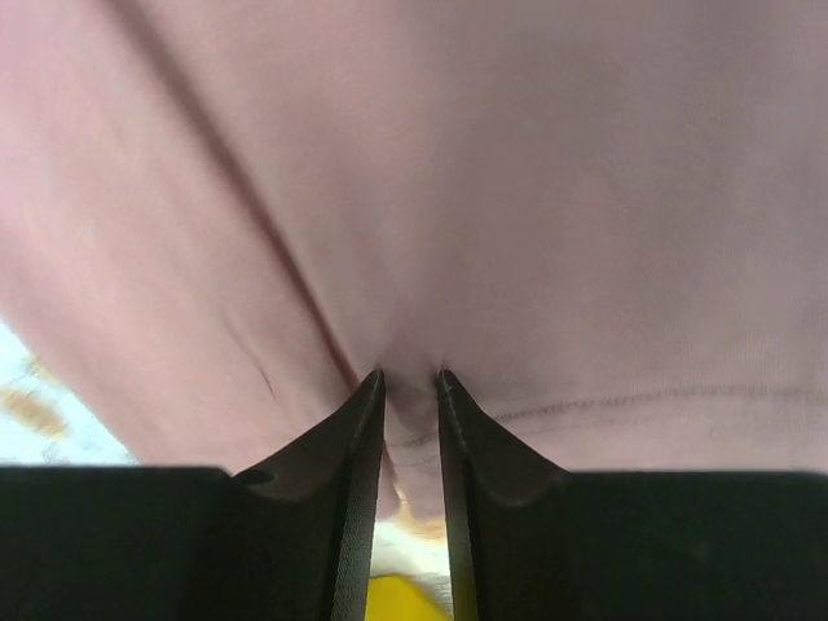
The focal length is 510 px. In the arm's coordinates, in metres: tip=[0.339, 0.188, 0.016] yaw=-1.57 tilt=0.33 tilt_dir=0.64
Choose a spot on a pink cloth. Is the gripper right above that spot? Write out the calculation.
Pink cloth: pixel (268, 201)
Spot straight below the gripper: (412, 374)
Gap right in the image ≈ -0.038 m
Gap up in the image ≈ 0.050 m
Image right, in the arm's axes = (cos(yaw), sin(yaw)) = (cos(-1.57), sin(-1.57)) = (0.001, -1.000)
Image up, in the arm's axes = (-sin(yaw), cos(yaw)) = (1.000, 0.001)
Move = gap right · image right + gap up · image up = -0.038 · (0.001, -1.000) + 0.050 · (1.000, 0.001) = (0.050, 0.038) m
New position = tip + move = (0.339, 0.188) + (0.050, 0.038) = (0.389, 0.226) m
Length of the move = √(0.050² + 0.038²) = 0.063 m
Lined up (within 0.02 m)? 0.063 ≥ 0.02, so no
